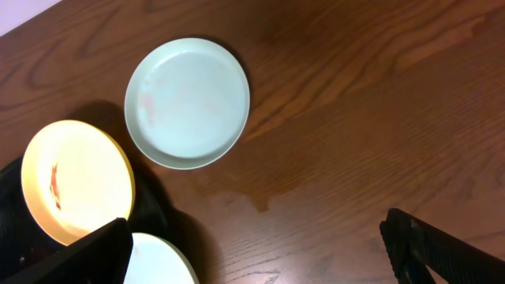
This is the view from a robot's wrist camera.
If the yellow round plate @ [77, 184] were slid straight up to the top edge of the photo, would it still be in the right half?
no
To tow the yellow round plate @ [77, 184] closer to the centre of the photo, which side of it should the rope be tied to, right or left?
right
